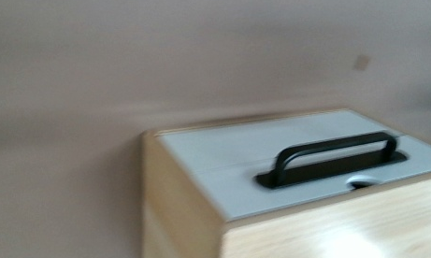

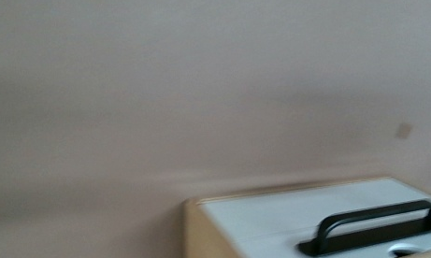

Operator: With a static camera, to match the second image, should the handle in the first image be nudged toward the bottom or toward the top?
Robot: Toward the bottom.
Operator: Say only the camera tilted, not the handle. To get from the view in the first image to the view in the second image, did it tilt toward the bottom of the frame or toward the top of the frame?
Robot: Toward the top of the frame.
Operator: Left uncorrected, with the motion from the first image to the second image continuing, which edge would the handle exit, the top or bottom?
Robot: Bottom.
